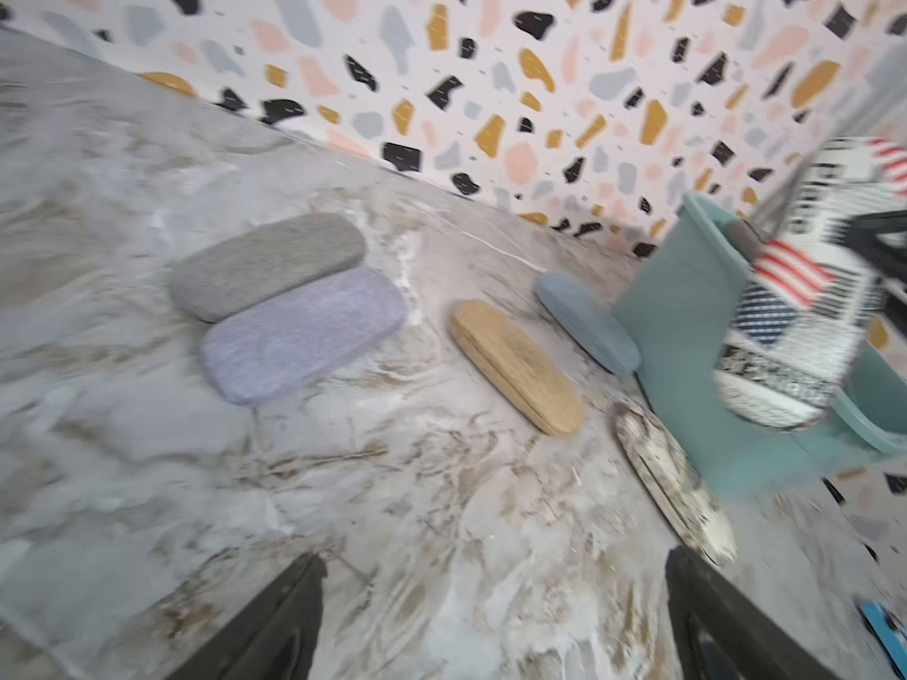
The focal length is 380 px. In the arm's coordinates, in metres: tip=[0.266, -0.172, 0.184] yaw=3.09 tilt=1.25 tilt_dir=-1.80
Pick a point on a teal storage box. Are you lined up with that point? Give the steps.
Teal storage box: at (674, 310)
Spot straight below the gripper: (344, 655)
Offset right in the image ≈ 0.281 m
Offset up in the image ≈ 0.311 m
Image right, in the arm's axes = (cos(yaw), sin(yaw)) = (cos(3.09), sin(3.09)) = (-0.999, 0.052)
Image up, in the arm's axes = (-sin(yaw), cos(yaw)) = (-0.052, -0.999)
Move = offset right * image right + offset up * image up = 0.281 * (-0.999, 0.052) + 0.311 * (-0.052, -0.999) = (-0.297, -0.296) m
Goal = tip + move = (0.266, -0.172) + (-0.297, -0.296) = (-0.031, -0.468) m
Length of the move = sqrt((-0.297)^2 + (-0.296)^2) = 0.419 m
Lined up (within 0.02 m)? 0.419 >= 0.02, so no
